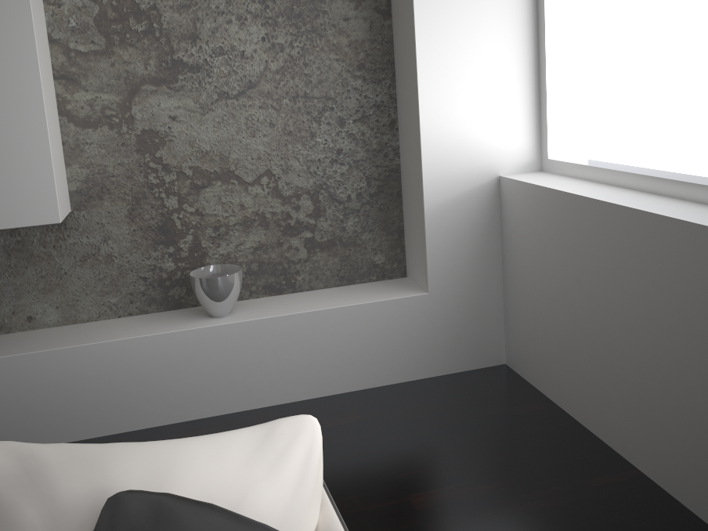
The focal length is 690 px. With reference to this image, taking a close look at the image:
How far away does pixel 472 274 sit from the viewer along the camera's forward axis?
10.1ft

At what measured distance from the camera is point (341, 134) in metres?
3.06

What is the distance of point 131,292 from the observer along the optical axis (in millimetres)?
2986

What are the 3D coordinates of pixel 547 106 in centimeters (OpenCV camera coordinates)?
(83, -68, 292)

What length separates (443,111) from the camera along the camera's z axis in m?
2.86

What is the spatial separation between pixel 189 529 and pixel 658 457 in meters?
1.81

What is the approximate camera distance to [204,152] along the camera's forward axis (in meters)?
2.92

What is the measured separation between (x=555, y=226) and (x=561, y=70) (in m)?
0.76

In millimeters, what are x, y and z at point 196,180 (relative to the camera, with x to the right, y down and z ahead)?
(-679, -366, 2941)

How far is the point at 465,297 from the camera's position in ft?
10.2

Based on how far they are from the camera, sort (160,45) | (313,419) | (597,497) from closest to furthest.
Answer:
(313,419) < (597,497) < (160,45)

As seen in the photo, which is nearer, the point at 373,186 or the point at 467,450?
the point at 467,450

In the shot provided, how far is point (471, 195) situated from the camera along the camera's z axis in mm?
2987

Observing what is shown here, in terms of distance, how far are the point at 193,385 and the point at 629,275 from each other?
1.72 metres

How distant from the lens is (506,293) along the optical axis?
311 cm

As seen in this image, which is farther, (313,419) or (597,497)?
(597,497)

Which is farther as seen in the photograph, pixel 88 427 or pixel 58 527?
pixel 88 427

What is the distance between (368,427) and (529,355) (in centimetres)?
77

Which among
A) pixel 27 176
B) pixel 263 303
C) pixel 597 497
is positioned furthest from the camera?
pixel 263 303

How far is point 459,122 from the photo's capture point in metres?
2.89

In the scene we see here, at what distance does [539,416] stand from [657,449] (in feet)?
1.81

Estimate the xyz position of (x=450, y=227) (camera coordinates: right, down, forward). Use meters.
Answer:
(0.42, -0.17, 3.00)

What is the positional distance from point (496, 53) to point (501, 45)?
41mm
